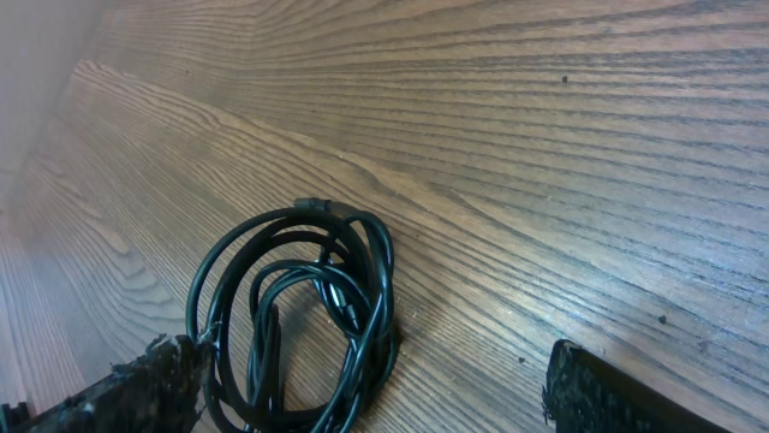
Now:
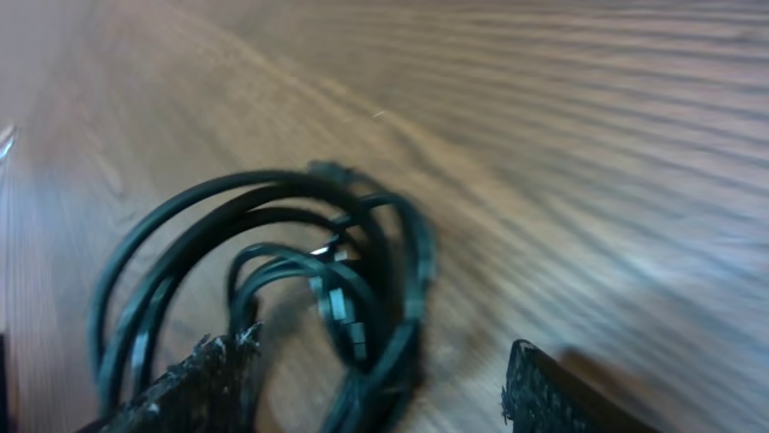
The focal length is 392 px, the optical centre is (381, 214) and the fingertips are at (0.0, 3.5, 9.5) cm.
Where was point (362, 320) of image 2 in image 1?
[352, 302]
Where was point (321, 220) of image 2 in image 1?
[314, 239]
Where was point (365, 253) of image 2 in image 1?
[346, 257]
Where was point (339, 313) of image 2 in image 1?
[336, 300]
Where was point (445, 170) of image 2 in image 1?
[395, 190]
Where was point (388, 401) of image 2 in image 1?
[380, 348]
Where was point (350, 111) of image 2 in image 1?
[319, 156]
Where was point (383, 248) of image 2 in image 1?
[360, 251]
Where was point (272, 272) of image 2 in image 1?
[284, 282]
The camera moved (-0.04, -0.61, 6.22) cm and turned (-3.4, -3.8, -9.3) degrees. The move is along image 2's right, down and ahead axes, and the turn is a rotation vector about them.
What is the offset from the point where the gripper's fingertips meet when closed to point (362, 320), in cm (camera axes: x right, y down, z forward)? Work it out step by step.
In image 1: (352, 302)
Lens distortion: small
Without the rotation = (352, 302) rotated by (3.4, 3.8, 9.3) degrees = (366, 274)
Shift in y = 274 − 320 = -46 px
Pixels from centre = 274 − 214 = 60 px
Depth = (focal length × move down − pixels from centre × move ahead) ÷ shift = (392 × (-0.61) − 60 × 6.22) ÷ (-46) = (-239.12 − 373.2) ÷ (-46) = -612.32 ÷ (-46) = 13.3 cm
Right of the camera = (x − centre x) × depth ÷ focal length = (362 − 381) × 13.3 ÷ 392 = -0.6 cm
Down from the camera = (y − centre y) × depth ÷ focal length = (320 − 214) × 13.3 ÷ 392 = 3.6 cm
From the fingertips = (right, down, depth) − fingertips = (-0.6, 3.6, 13.3) − (0.0, 3.5, 9.5) = (-0.6, 0.1, 3.8) cm
Would closing now pinch that exact spot? no
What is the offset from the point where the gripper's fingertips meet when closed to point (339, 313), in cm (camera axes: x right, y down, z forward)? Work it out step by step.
In image 1: (336, 300)
Lens distortion: small
Without the rotation = (336, 300) rotated by (3.4, 3.8, 9.3) degrees = (351, 269)
Shift in y = 269 − 313 = -44 px
Pixels from centre = 269 − 214 = 55 px
Depth = (focal length × move down − pixels from centre × move ahead) ÷ shift = (392 × (-0.61) − 55 × 6.22) ÷ (-44) = (-239.12 − 342.1) ÷ (-44) = -581.22 ÷ (-44) = 13.2 cm
Right of the camera = (x − centre x) × depth ÷ focal length = (339 − 381) × 13.2 ÷ 392 = -1.4 cm
Down from the camera = (y − centre y) × depth ÷ focal length = (313 − 214) × 13.2 ÷ 392 = 3.3 cm
From the fingertips = (right, down, depth) − fingertips = (-1.4, 3.3, 13.2) − (0.0, 3.5, 9.5) = (-1.4, -0.2, 3.7) cm
Would closing now pinch that exact spot? no
